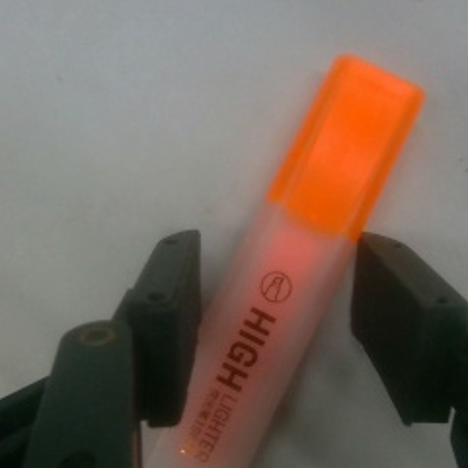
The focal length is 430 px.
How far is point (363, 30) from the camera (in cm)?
11.2
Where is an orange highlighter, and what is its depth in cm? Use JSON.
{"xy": [275, 293], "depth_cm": 9.9}
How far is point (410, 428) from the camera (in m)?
0.109
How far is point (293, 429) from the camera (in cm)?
11.0
